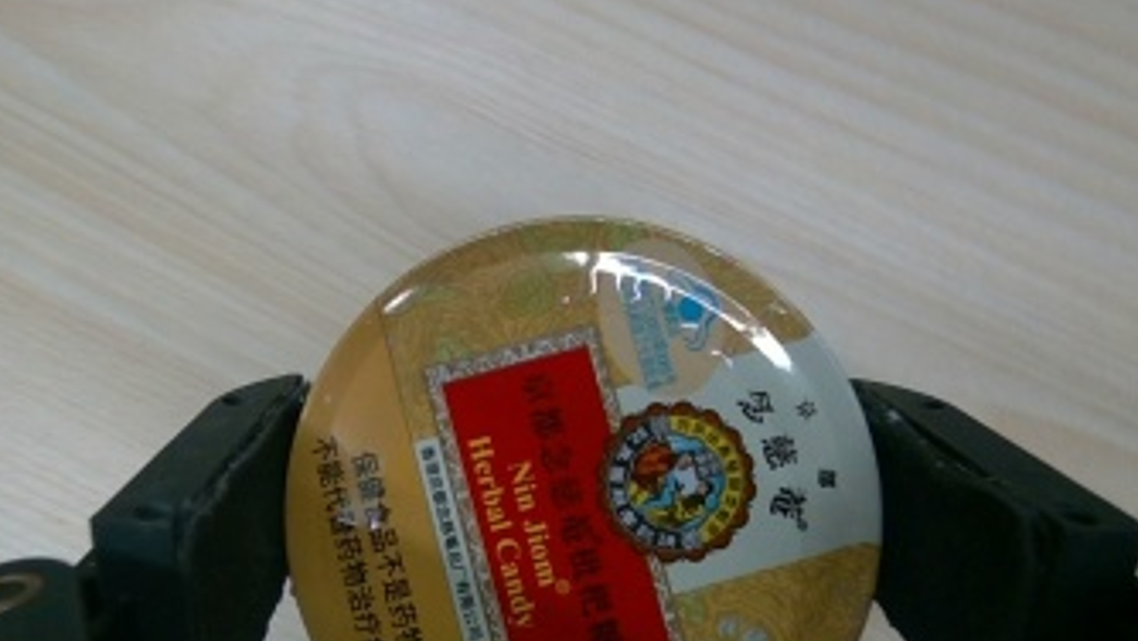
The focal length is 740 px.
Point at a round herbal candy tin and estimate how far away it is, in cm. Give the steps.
Location: (584, 482)
Edge pixels: (287, 502), (877, 502)
Size in pixels = 877 - 287 = 590 px
Real size ~ 6.3 cm
Depth = focal length * real size / size in pixels = 740 * 6.3 / 590 = 7.9 cm
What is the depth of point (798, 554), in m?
0.078
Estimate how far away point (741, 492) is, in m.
0.078
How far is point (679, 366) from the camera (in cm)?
7.9
